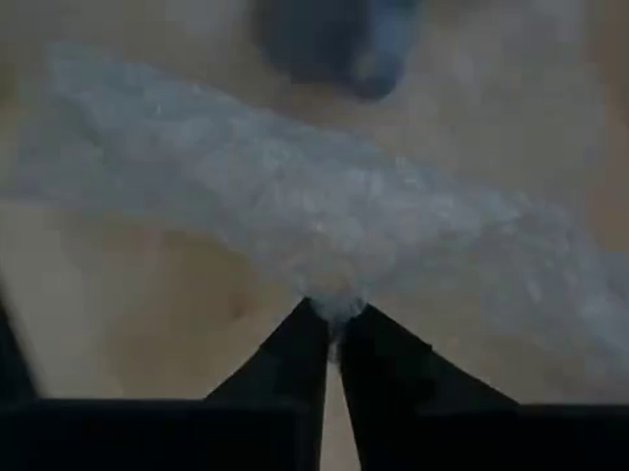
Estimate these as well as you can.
Query: What's the 3D distance pixel (83,148) to pixel (577,88)?
a) 30 cm
b) 21 cm
Result: a
Query: What depth would a depth sensor at the camera report for pixel (83,148)?
a) 20 cm
b) 9 cm
Result: a
Query: i need the depth for pixel (450,156)
a) 26 cm
b) 104 cm
c) 52 cm
Result: a
Query: Guess how far pixel (608,344) is from the lens.
a) 9 cm
b) 15 cm
c) 27 cm
d) 47 cm
Result: c
